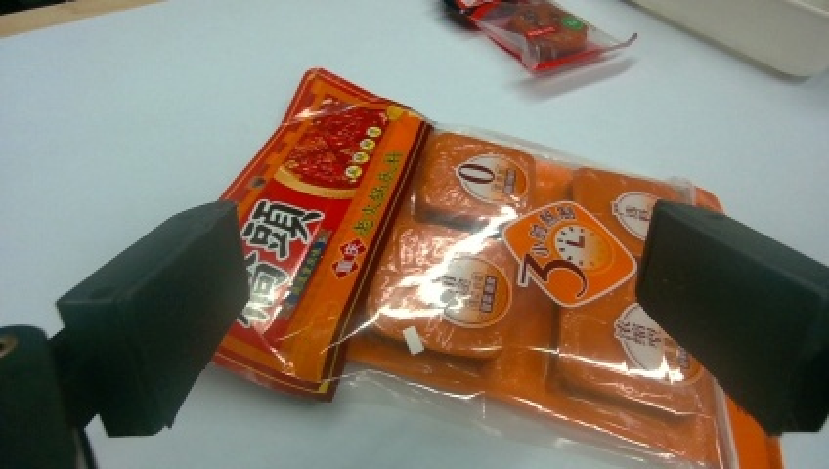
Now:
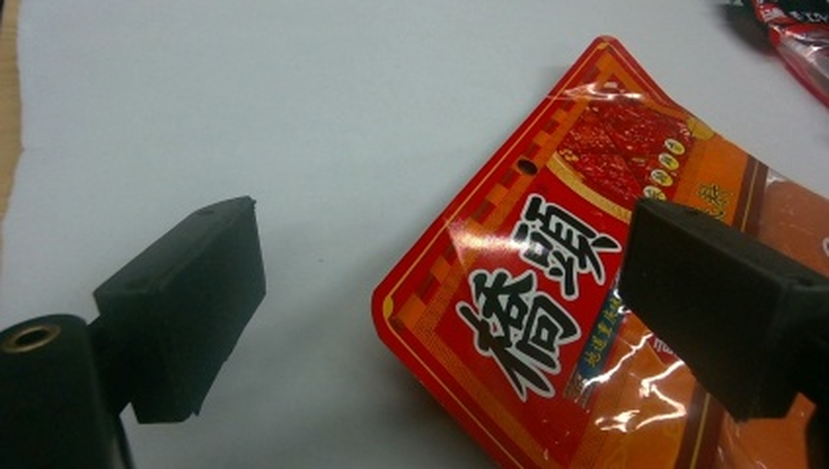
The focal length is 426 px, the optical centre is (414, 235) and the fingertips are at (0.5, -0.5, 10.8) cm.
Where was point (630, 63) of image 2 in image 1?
[337, 81]
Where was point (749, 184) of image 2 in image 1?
[416, 144]
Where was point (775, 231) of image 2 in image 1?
[427, 168]
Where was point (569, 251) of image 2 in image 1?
[284, 229]
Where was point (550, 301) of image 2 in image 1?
[268, 265]
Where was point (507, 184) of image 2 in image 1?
[241, 199]
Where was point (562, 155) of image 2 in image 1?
[286, 165]
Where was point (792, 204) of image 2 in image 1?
[441, 147]
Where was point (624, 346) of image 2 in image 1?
[318, 275]
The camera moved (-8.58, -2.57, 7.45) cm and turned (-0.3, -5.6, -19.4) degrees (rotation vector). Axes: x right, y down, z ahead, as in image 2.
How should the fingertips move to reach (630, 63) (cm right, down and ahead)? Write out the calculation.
Same point in image 1: (337, 81)
Lens distortion: small
Without the rotation = (337, 81) rotated by (0.3, 5.6, 19.4) degrees = (434, 70)
Disparity in x = 434 - 630 = -196 px
Pixels from centre = 434 - 414 = 20 px
Depth = (focal length * move right - pixels from centre * move ahead) / disparity = (426 * (-8.58) - 20 * 7.45) / (-196) = (-3655.08 - 149) / (-196) = -3804.08 / (-196) = 19.4 cm
Right of the camera = (x - centre x) * depth / focal length = (630 - 414) * 19.4 / 426 = 9.8 cm
Down from the camera = (y - centre y) * depth / focal length = (63 - 235) * 19.4 / 426 = -7.8 cm
Offset = (right, down, depth) - fingertips = (9.8, -7.8, 19.4) - (0.5, -0.5, 10.8) = (9.3, -7.3, 8.6) cm
Between the fingers? no
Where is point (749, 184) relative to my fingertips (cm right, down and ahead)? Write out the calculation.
Same point in image 1: (416, 144)
Lens distortion: small
Without the rotation = (416, 144) rotated by (0.3, 5.6, 19.4) degrees = (488, 154)
Disparity in x = 488 - 749 = -261 px
Pixels from centre = 488 - 414 = 74 px
Depth = (focal length * move right - pixels from centre * move ahead) / disparity = (426 * (-8.58) - 74 * 7.45) / (-261) = (-3655.08 - 551.3) / (-261) = -4206.38 / (-261) = 16.1 cm
Right of the camera = (x - centre x) * depth / focal length = (749 - 414) * 16.1 / 426 = 12.7 cm
Down from the camera = (y - centre y) * depth / focal length = (184 - 235) * 16.1 / 426 = -1.9 cm
Offset = (right, down, depth) - fingertips = (12.7, -1.9, 16.1) - (0.5, -0.5, 10.8) = (12.2, -1.4, 5.3) cm
Between the fingers? no
